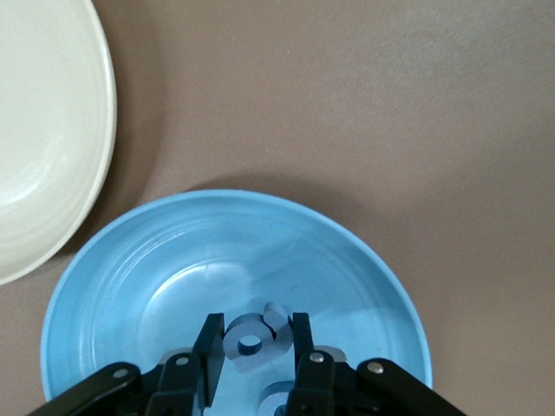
- What's the depth of pixel (368, 223) in this frame, in centimetres?
- Approximately 17.7 centimetres.
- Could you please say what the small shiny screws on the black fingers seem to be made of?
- They seem to be made of metal.
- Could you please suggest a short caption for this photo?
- Gripper over a blue dish
- Which is nearest the camera out of the point near (254, 334) and pixel (369, 199)?
- the point near (254, 334)
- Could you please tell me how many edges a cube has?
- A cube has twelve edges.
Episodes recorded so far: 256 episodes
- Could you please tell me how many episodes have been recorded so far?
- 256 episodes
- distance camera pixel (305, 292)
Measure in centimetres.
- Roughly 18.2 centimetres from the viewpoint.
- what is distance of pixel (362, 394) to the camera
Measure in centimetres.
- 10.4 centimetres.
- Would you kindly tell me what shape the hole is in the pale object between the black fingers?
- The hole is roughly round.
